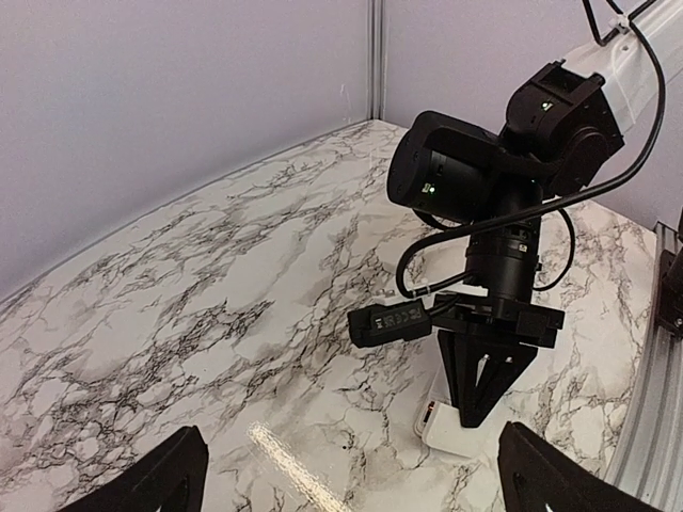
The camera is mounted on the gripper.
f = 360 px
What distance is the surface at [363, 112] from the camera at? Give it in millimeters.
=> I'd say 880 mm.
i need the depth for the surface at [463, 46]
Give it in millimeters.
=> Its depth is about 649 mm.
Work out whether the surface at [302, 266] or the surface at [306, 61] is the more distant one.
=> The surface at [306, 61] is further.
